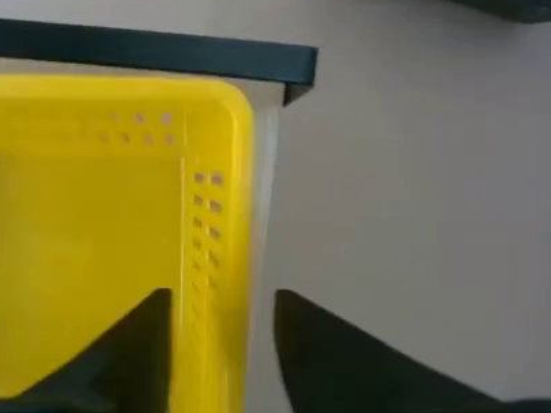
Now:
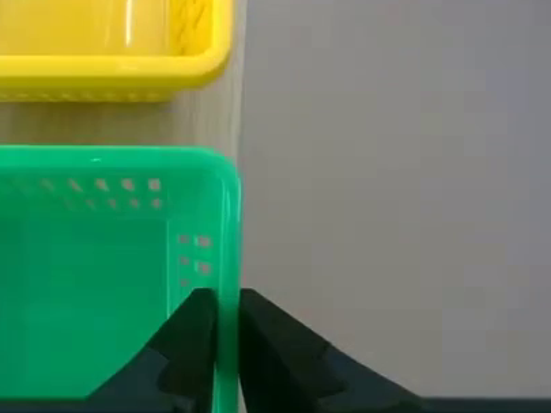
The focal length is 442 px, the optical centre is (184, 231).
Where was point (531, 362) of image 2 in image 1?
out of view
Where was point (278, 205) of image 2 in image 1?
hidden
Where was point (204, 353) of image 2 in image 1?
on the gripper
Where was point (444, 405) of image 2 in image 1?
on the gripper
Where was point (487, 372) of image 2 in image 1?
out of view
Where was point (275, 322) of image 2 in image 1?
on the gripper
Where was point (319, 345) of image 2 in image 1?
on the gripper
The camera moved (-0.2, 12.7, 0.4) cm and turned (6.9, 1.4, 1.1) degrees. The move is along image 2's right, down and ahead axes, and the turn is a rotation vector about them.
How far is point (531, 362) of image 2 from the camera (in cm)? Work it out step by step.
Same point in image 1: out of view, so can't triangulate
Depth by eye ≈ 29.4 cm
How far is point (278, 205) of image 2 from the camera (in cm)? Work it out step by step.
Same point in image 1: hidden, so can't triangulate
Depth by eye ≈ 29.2 cm
